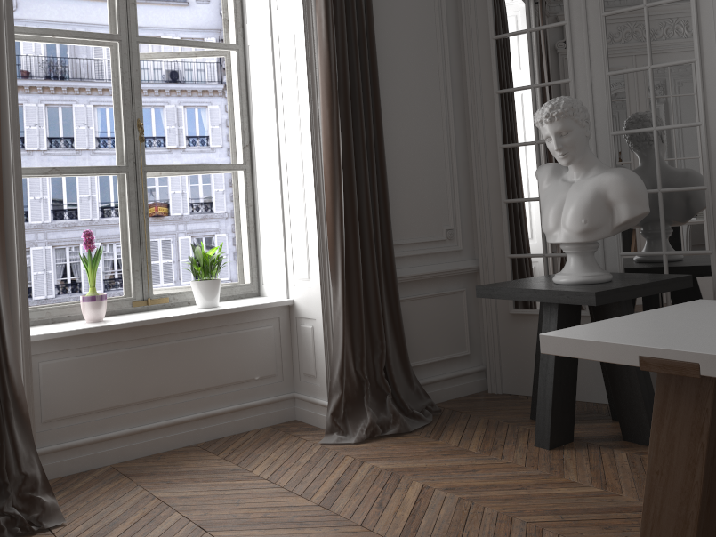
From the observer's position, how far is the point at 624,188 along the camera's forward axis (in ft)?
11.9

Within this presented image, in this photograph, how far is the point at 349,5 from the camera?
167 inches

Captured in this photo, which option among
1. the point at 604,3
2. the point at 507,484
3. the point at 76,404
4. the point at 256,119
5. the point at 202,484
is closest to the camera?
the point at 507,484

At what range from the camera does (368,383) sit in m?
4.25

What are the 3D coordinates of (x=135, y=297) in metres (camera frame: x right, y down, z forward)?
(-1.22, 0.15, 4.41)

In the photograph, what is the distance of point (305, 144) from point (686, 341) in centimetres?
261

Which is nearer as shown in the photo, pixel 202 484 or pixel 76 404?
pixel 202 484

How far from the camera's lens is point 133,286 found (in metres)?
4.40

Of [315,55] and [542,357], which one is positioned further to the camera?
[315,55]

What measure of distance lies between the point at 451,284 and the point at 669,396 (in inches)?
106

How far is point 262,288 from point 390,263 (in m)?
0.87

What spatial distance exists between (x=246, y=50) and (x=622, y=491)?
10.5ft

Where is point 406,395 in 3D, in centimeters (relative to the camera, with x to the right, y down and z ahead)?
(27, 70, 445)

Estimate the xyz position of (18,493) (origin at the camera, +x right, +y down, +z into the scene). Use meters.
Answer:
(-1.35, 0.89, 3.27)

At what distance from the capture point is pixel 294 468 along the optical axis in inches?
148

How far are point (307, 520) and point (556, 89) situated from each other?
8.99 ft

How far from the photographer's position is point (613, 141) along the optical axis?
4.26m

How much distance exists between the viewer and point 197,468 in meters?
3.88

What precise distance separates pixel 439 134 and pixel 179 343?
1969mm

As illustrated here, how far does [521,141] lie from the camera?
15.2ft

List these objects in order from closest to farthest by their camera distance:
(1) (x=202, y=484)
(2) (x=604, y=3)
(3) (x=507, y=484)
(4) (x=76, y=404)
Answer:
(3) (x=507, y=484) → (1) (x=202, y=484) → (4) (x=76, y=404) → (2) (x=604, y=3)

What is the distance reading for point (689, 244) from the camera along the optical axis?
161 inches

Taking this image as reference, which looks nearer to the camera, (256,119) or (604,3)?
(604,3)
